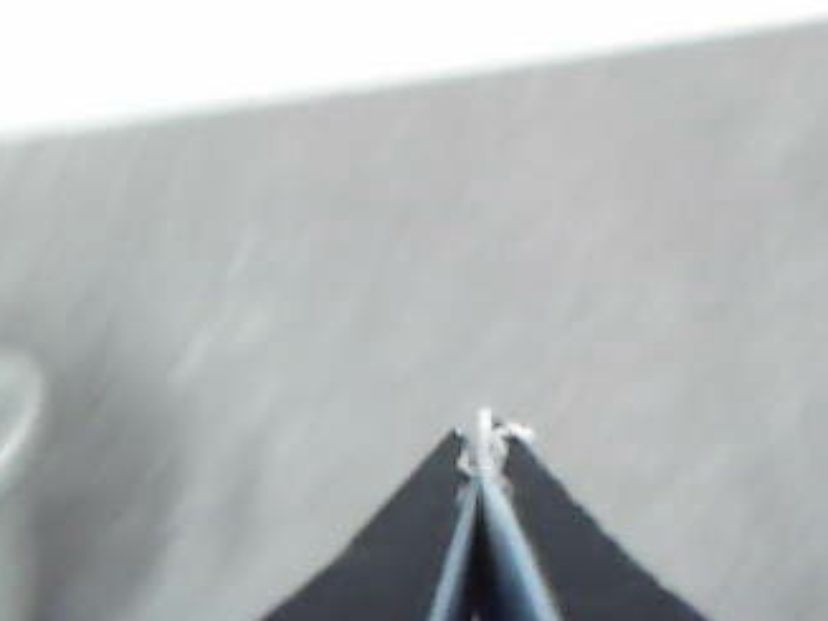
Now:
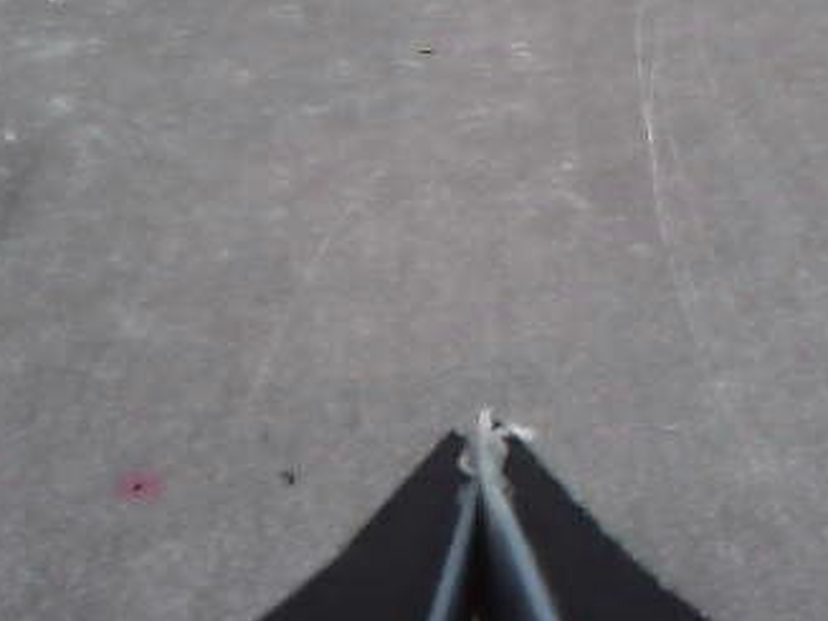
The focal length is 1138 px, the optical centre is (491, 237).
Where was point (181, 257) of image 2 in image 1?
hidden
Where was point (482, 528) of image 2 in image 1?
on the gripper
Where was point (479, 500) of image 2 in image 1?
on the gripper
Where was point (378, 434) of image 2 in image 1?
out of view
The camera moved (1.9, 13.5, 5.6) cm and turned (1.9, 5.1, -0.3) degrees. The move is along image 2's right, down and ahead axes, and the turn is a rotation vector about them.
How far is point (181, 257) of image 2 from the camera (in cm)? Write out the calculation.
Match in image 1: hidden, so can't triangulate
Estimated depth: about 36.7 cm
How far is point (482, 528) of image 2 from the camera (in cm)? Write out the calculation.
Match in image 1: it moves with the camera, so can't triangulate
Estimated depth: about 10.9 cm
